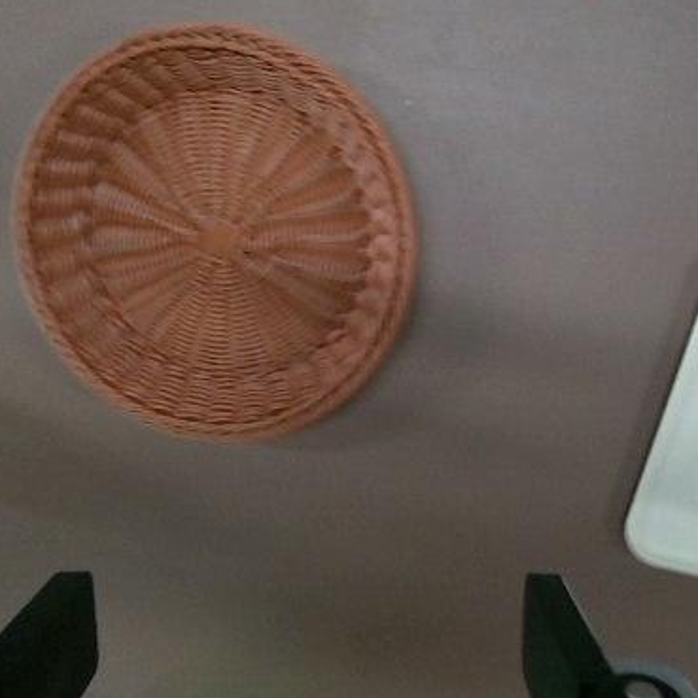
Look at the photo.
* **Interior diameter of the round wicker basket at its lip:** 27.5 cm
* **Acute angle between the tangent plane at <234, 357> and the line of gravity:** 80°
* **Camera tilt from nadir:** 17°
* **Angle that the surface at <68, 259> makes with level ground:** 53°
